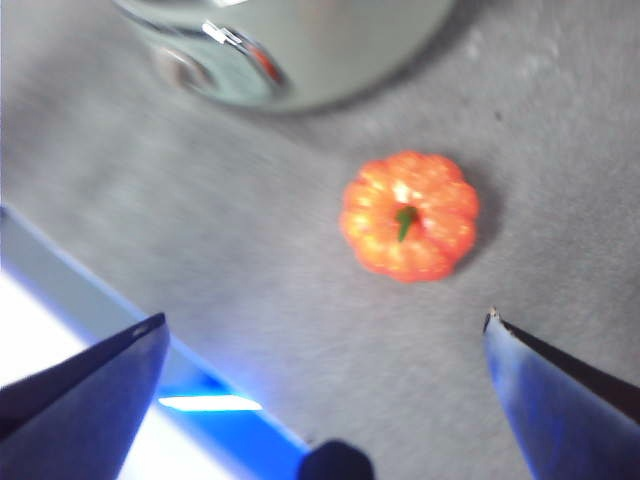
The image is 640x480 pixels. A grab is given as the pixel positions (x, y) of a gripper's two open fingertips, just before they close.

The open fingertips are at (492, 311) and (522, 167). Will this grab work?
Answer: No

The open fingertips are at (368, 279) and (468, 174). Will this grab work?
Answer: Yes

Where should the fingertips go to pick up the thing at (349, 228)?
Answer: [[348, 253], [481, 191]]

